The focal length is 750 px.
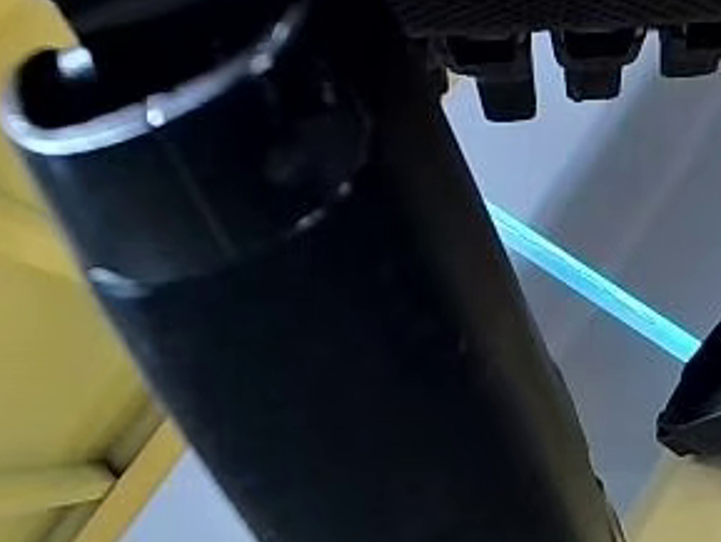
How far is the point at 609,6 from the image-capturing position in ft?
0.21

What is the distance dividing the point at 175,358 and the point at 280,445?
0.01 m

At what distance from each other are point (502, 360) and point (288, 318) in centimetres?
1.8

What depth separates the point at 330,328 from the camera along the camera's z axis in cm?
5.7

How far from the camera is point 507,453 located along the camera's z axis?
63 millimetres

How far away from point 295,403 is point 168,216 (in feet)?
0.05

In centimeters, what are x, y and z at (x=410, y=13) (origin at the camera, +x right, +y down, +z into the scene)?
(0.5, -2.2, 6.7)

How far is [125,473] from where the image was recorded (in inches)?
26.40

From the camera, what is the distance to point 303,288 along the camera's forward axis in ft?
0.18

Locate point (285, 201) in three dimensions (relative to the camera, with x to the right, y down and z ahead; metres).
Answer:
(-0.005, -0.005, 0.053)

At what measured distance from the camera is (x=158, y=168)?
0.05 metres

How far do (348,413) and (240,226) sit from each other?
0.65 inches

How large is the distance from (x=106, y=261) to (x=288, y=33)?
0.02 meters

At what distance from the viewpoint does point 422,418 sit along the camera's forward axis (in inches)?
2.37

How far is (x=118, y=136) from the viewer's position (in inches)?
2.06

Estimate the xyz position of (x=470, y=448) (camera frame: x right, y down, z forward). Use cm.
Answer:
(0.9, 1.5, 6.2)

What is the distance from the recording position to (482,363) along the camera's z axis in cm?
6.0
